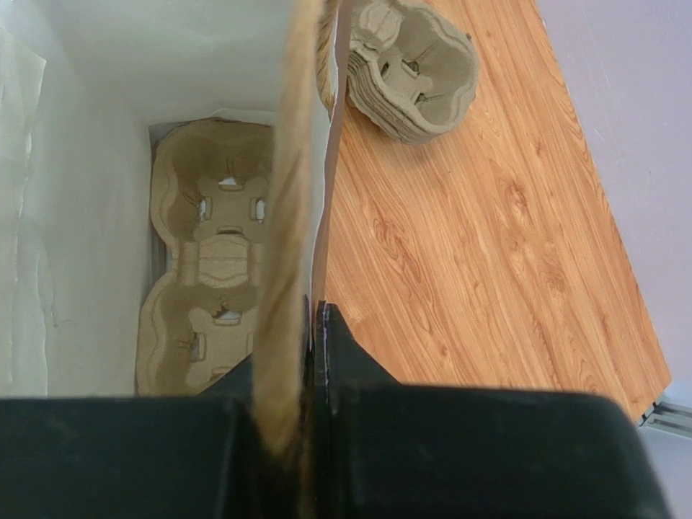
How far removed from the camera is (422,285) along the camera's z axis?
0.494m

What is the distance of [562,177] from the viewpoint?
0.607 m

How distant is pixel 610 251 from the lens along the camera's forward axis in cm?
64.8

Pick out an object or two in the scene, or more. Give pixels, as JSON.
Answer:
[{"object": "tan twisted-paper bag handle", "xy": [286, 217]}, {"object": "carrier", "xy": [213, 260]}]

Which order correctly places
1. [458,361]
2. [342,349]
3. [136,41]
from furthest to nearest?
[458,361]
[136,41]
[342,349]

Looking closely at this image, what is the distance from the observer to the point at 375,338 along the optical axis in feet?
1.523

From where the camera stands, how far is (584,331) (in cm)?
61.7

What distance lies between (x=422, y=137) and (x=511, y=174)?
0.628 feet

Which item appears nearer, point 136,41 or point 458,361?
point 136,41

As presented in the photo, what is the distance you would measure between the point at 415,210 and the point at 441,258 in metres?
0.060

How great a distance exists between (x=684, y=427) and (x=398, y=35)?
0.676m

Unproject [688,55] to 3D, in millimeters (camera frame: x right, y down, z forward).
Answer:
(353, -211, 505)

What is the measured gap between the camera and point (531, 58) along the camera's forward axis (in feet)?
1.926

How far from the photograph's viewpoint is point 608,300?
0.643 meters

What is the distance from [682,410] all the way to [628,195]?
0.334 m

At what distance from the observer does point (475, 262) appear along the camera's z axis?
532 mm

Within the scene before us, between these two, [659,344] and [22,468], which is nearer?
[22,468]

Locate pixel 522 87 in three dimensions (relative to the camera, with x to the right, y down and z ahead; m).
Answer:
(0.212, -0.208, 0.577)
